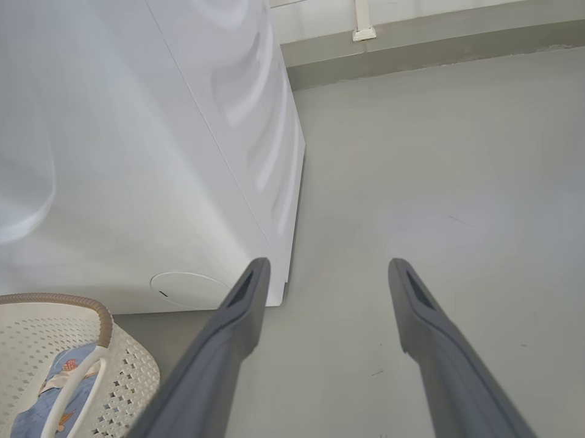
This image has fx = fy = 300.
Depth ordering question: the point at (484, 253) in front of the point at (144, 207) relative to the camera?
no
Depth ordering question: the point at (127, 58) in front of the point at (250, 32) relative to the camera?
yes
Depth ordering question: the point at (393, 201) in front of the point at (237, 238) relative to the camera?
no
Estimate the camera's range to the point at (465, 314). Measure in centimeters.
Close to 35.9 cm.
